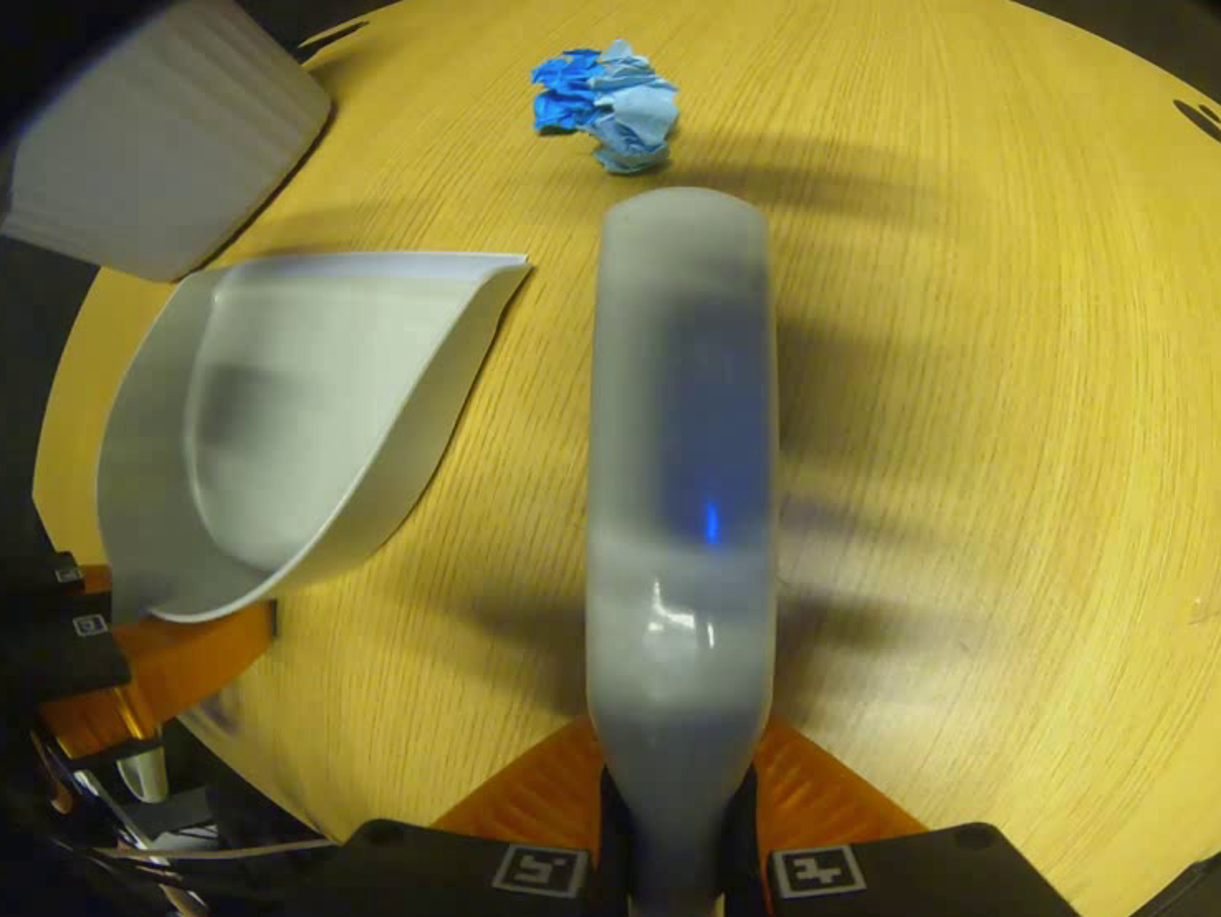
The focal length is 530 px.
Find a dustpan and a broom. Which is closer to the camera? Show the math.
Dustpan: at (305, 411), depth ≈ 16.9 cm
Broom: at (682, 460), depth ≈ 9.4 cm
Depths: 9.4 < 16.9
Closer to the camera: broom
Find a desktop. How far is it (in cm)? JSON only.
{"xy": [1066, 427], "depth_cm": 13.0}
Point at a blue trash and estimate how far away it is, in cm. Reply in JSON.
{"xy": [609, 105], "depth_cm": 14.3}
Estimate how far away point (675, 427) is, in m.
0.10
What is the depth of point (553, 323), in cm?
15.9
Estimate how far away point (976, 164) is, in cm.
13.8
